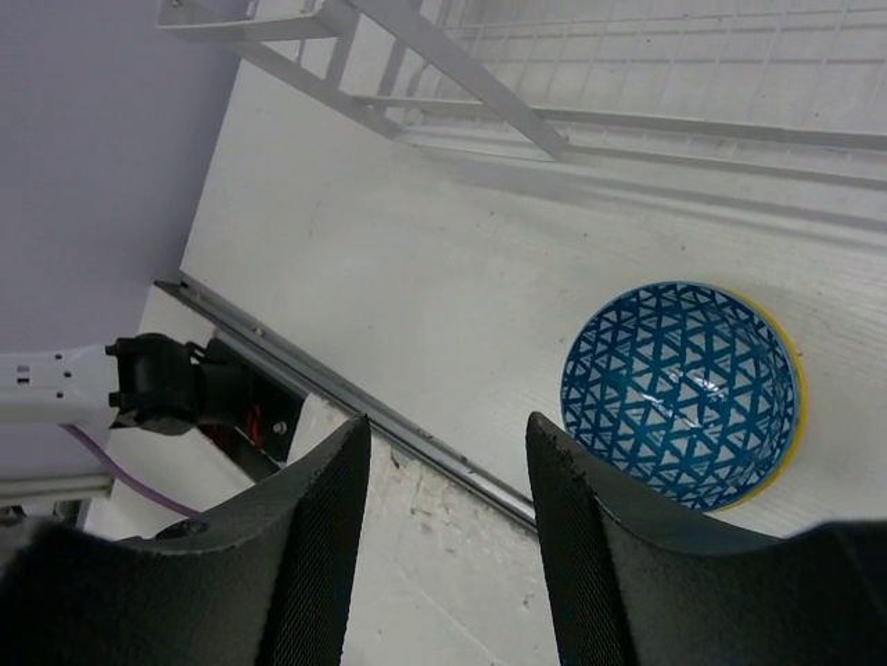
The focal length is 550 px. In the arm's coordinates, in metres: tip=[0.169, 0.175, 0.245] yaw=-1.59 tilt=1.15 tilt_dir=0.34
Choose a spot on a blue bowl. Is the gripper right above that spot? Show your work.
Blue bowl: pixel (679, 396)
Going straight down, the gripper lands at: (675, 415)
Error right in the image ≈ 0.002 m
Error up in the image ≈ 0.011 m
Image right, in the arm's axes = (cos(yaw), sin(yaw)) = (cos(-1.59), sin(-1.59)) = (-0.019, -1.000)
Image up, in the arm's axes = (-sin(yaw), cos(yaw)) = (1.000, -0.019)
Move = error right · image right + error up · image up = 0.002 · (-0.019, -1.000) + 0.011 · (1.000, -0.019) = (0.011, -0.002) m
Target = tip + move = (0.169, 0.175) + (0.011, -0.002) = (0.180, 0.173) m
Distance to move = √(0.011² + (-0.002)²) = 0.011 m
Lined up (within 0.02 m)? 0.011 < 0.02, so yes
